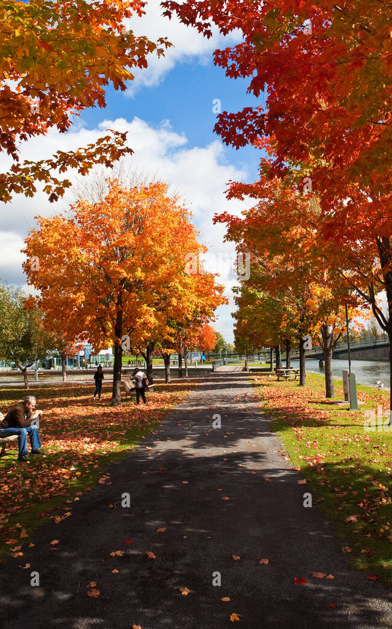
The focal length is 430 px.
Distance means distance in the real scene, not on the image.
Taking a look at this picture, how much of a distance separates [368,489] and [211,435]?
18.7 feet

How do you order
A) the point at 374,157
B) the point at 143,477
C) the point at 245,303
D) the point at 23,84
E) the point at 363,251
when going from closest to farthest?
the point at 374,157, the point at 23,84, the point at 143,477, the point at 363,251, the point at 245,303

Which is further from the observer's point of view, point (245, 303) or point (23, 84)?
point (245, 303)

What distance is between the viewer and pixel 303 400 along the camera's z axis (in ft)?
63.6

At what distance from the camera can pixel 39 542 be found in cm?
571

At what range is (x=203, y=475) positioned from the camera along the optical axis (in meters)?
8.42

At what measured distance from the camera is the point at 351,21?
5.12 metres

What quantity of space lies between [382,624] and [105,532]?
3537 millimetres

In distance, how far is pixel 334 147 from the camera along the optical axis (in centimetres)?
723

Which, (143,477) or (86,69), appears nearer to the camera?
(86,69)

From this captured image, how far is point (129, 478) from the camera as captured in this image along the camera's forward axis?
8394mm

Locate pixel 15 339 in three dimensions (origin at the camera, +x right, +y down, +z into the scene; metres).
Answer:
(-12.27, 1.66, 30.15)

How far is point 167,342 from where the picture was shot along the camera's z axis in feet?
112

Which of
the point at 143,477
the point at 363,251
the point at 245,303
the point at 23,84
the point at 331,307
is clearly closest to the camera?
the point at 23,84

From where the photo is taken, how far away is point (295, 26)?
5.95 meters

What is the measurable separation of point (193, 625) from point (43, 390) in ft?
102

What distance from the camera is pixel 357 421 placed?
43.1ft

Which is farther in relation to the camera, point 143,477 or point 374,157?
point 143,477

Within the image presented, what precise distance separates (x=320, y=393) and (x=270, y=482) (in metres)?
15.1

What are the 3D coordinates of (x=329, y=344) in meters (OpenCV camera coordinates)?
(6.22, 1.38, 19.87)

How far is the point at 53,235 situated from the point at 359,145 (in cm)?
1372

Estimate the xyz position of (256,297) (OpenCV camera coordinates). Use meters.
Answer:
(3.24, -0.94, 22.74)

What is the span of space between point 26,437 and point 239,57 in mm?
8934
